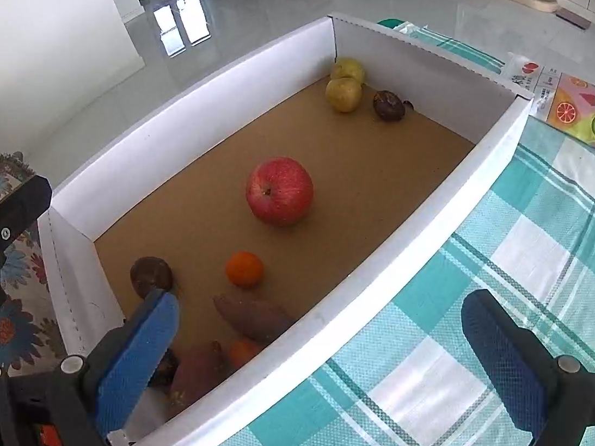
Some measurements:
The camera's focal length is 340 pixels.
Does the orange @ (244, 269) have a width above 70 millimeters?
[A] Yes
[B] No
[B]
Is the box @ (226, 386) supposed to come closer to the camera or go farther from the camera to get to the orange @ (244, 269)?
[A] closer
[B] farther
[B]
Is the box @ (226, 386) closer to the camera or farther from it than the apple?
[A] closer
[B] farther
[A]
